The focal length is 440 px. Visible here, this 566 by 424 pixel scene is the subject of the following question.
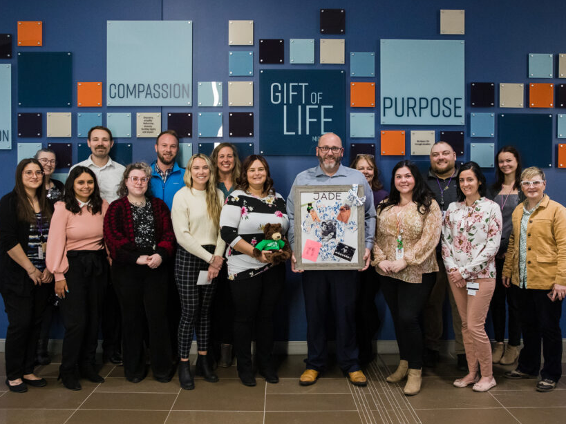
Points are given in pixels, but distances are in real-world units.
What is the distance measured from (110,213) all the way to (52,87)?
1.61 metres

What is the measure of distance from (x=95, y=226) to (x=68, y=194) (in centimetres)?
29

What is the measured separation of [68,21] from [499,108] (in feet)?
12.9

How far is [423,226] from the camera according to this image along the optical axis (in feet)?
9.92

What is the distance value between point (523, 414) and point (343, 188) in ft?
6.06

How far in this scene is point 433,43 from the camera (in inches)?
153

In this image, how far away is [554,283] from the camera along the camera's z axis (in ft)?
9.96

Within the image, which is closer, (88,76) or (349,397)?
(349,397)

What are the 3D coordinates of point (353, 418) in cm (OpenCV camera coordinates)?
(44, 128, 272)

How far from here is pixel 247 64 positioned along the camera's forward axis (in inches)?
152

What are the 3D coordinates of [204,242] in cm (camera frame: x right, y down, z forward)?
(-56, 22, 316)

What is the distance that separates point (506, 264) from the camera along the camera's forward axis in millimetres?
3311

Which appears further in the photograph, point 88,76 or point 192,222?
point 88,76

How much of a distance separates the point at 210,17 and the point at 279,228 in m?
2.09

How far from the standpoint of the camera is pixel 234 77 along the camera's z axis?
388 cm

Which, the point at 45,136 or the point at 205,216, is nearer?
the point at 205,216

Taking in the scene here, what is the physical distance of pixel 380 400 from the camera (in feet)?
9.72

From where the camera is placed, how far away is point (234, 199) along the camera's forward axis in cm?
309

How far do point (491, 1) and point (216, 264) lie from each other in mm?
3361

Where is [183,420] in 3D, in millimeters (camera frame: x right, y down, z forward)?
(-612, 1280, 2700)

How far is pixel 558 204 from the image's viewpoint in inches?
121
